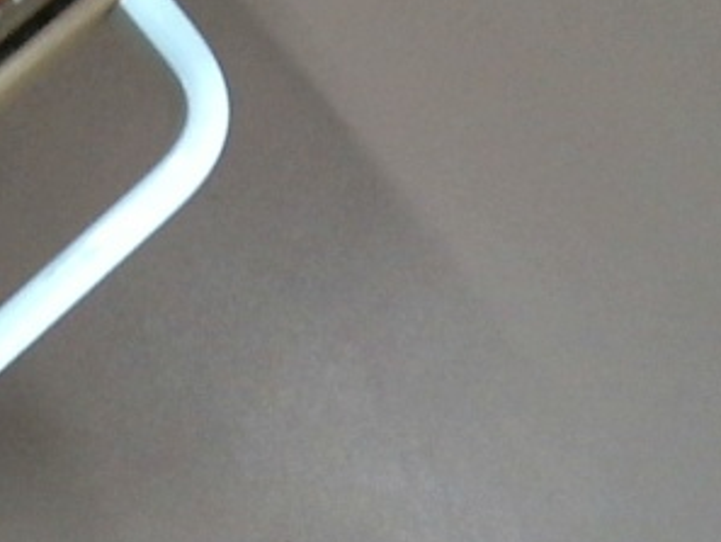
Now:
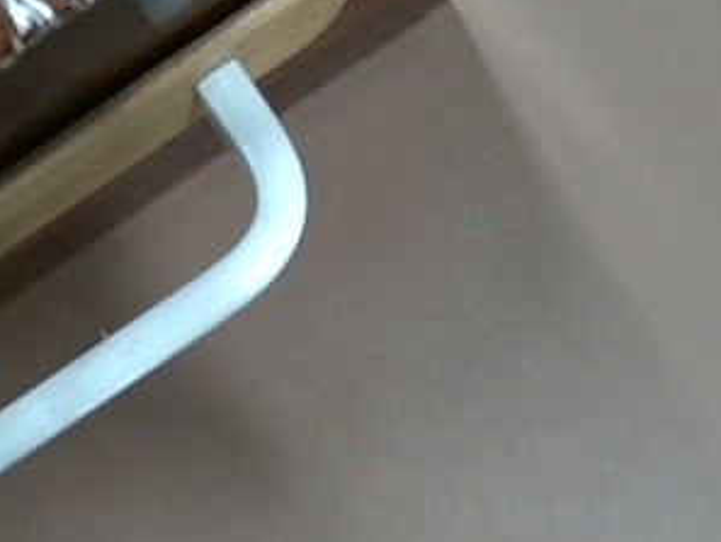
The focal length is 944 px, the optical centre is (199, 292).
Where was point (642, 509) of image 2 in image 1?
[259, 110]
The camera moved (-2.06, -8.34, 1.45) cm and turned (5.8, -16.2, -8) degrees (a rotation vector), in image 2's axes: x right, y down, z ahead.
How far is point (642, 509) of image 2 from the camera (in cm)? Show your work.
Match in image 1: (259, 110)
Lens distortion: small
With the camera's turn undone = (259, 110) rotated by (-5.8, 16.2, 8) degrees = (556, 229)
Parallax in y = 229 - 509 = -280 px
Pixels from centre = 229 - 292 = -63 px
Depth = (focal length × move down - pixels from centre × move ahead) / parallax = (944 × (-8.34) - (-63) × 1.45) / (-280) = (-7872.96 - (-91.35)) / (-280) = -7781.61 / (-280) = 27.8 cm
